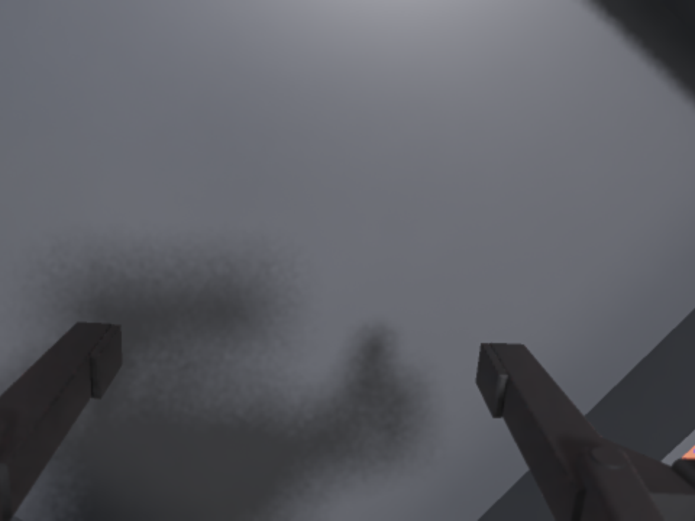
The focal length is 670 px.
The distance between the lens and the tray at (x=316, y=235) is 23 centimeters.
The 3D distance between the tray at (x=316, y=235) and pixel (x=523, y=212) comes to 7 centimeters.
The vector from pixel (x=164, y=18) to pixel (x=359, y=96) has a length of 6 centimeters.
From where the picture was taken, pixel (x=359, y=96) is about 21 centimeters away.
